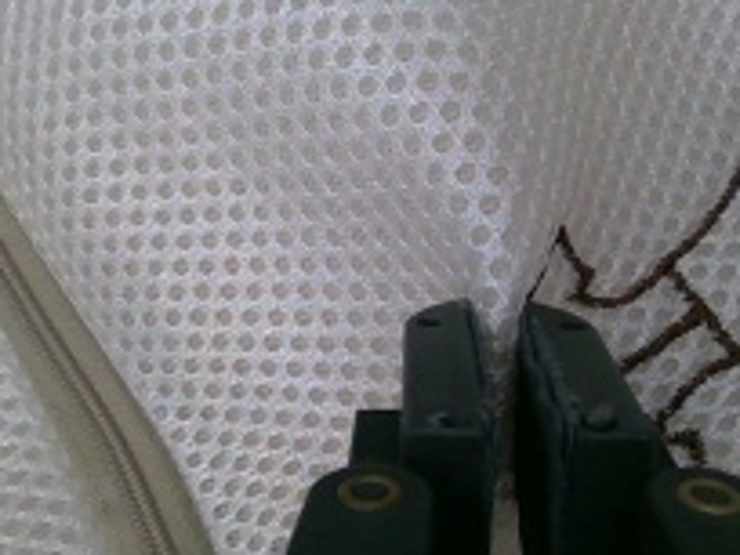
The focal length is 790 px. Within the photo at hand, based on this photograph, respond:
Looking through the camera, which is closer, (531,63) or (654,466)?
(654,466)

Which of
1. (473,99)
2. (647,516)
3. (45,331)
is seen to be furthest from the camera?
(45,331)

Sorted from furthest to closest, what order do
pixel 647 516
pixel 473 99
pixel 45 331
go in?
pixel 45 331
pixel 473 99
pixel 647 516

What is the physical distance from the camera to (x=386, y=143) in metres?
0.11

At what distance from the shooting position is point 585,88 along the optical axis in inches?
4.58

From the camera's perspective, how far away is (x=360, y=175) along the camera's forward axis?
0.12 m

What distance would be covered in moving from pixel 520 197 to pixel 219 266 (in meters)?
0.05

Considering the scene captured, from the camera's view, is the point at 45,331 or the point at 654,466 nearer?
the point at 654,466

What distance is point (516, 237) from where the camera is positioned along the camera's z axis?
10.4 centimetres

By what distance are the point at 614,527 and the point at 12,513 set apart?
0.09m

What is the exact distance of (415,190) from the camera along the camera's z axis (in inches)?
4.38

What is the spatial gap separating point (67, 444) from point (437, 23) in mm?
83

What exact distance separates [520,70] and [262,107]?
0.133 ft

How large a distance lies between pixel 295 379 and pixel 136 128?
0.05 metres

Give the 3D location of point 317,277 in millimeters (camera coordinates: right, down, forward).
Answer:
(-8, 0, 119)

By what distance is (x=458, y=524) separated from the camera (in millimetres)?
75

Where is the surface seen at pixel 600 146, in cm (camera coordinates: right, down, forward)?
(3.4, -1.9, 11.4)

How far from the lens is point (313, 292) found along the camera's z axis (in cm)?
12.0

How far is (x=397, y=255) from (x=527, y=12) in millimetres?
47

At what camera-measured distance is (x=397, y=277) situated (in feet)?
0.38

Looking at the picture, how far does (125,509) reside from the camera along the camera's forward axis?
4.42 inches

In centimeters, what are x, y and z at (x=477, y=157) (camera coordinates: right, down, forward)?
(1.5, -1.6, 10.7)

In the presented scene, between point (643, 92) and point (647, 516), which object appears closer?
point (647, 516)
